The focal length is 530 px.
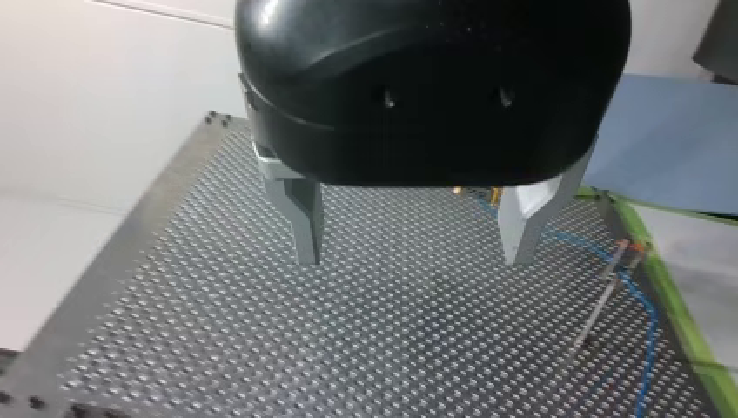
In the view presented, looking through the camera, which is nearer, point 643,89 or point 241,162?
point 241,162

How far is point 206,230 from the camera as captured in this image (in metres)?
0.74

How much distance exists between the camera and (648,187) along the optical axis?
114.0cm

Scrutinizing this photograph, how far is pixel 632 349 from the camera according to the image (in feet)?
2.33

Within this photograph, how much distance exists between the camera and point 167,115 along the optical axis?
5.150 ft

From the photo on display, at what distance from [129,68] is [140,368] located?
1.20 meters

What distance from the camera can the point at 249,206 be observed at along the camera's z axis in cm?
81.1

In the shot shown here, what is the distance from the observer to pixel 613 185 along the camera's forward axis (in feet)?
3.73

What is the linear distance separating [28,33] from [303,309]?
4.352 ft

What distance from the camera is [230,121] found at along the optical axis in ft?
3.37

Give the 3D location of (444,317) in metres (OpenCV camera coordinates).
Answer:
(0.091, 0.121, 0.691)

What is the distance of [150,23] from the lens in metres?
1.42

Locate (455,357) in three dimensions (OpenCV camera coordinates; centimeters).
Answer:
(9.7, 15.9, 63.7)

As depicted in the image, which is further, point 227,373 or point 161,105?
point 161,105

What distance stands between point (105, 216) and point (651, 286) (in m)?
1.65

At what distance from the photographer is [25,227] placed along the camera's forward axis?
1674 mm

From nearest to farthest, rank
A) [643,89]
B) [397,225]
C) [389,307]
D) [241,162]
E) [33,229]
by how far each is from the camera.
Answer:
[389,307], [397,225], [241,162], [643,89], [33,229]

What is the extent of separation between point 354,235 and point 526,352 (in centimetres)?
29.7

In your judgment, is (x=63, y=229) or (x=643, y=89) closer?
(x=643, y=89)

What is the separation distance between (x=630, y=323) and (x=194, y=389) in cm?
59.0

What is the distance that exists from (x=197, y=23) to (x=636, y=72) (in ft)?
4.12

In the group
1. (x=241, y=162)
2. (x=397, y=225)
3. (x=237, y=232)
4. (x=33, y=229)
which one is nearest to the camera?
(x=237, y=232)

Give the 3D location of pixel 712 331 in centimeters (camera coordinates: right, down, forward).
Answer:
(49.5, 15.6, 77.8)
